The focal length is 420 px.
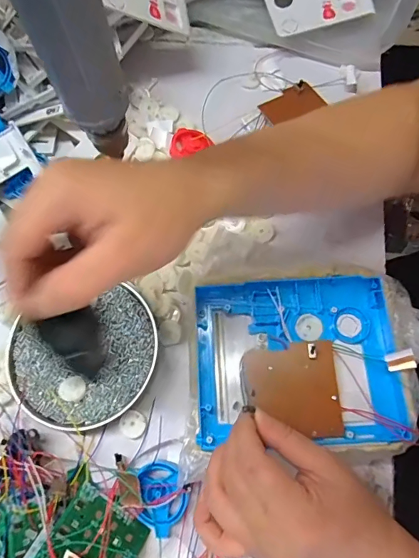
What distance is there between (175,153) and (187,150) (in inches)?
0.49

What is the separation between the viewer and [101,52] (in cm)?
18.2

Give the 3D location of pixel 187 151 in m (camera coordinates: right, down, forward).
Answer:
(-0.024, -0.135, 0.433)

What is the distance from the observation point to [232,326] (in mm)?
369

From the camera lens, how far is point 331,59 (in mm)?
479

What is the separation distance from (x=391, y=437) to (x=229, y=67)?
44.0 centimetres

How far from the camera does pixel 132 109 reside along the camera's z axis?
0.47 metres

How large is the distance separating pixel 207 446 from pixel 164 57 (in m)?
0.45

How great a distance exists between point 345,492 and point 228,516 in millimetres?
78

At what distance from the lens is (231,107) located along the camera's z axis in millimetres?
472

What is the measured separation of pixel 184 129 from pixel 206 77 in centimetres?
10.6

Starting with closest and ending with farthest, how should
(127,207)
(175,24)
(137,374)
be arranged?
(127,207), (137,374), (175,24)

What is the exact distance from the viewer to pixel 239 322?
0.37 m

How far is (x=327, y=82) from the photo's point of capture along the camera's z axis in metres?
0.47

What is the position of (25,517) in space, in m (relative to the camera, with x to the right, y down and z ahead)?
(-0.143, 0.184, 0.330)

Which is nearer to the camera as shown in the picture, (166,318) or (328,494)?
(328,494)

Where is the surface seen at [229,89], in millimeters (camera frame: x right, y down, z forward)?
(23, -223, 477)

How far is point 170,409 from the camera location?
0.38 meters

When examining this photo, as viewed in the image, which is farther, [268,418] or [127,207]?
[268,418]

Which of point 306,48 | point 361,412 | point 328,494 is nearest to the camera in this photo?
point 328,494

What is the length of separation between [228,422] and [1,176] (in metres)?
0.31

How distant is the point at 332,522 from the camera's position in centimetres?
25.5

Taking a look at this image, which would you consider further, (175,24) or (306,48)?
(306,48)
